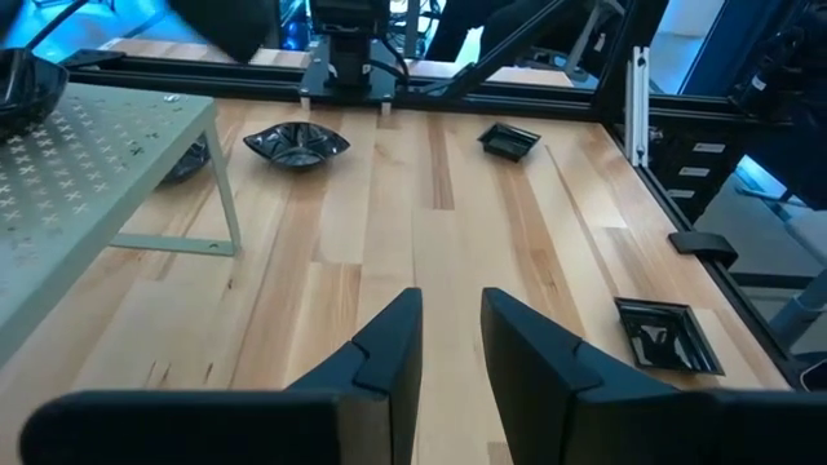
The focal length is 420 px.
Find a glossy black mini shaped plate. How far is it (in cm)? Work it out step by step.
Position in the image: (297, 144)
Edge pixels: (247, 145), (349, 145)
Apparent size = 349 - 247 = 102 px
Actual size ≈ 10.7 cm
Distance = focal length · actual size / apparent size = 420 · 10.7 / 102 = 44.1 cm
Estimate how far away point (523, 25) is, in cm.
52.0
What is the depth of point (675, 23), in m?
3.337
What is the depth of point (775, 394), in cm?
3.6
